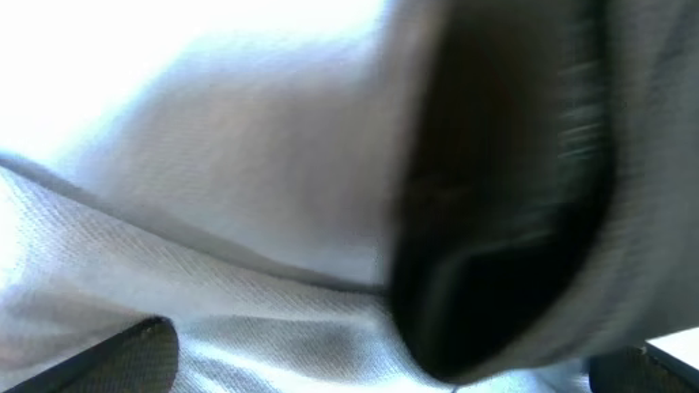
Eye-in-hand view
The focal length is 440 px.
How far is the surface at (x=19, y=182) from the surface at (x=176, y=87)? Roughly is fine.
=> 4 cm.
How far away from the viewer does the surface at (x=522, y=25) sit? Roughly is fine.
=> 8 cm.
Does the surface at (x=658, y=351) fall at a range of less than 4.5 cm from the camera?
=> No.
